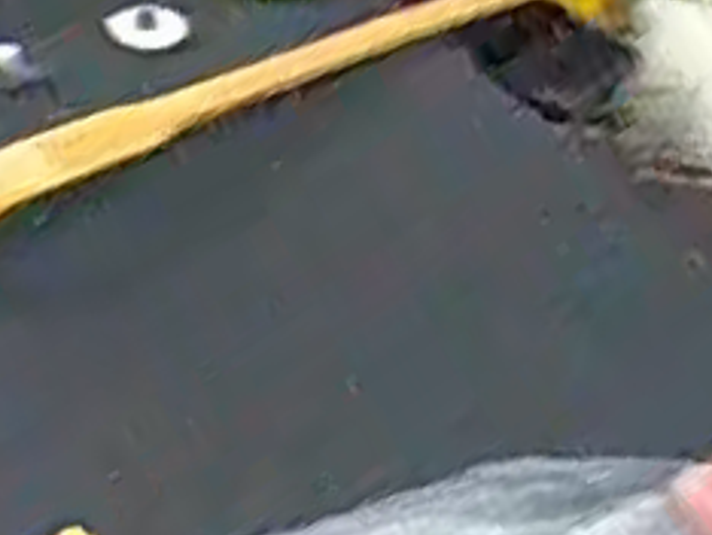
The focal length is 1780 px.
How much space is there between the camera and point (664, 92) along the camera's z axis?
3.054 ft

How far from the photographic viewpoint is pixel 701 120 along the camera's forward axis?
939 millimetres

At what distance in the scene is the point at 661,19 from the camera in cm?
97.7

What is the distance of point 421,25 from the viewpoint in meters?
0.753
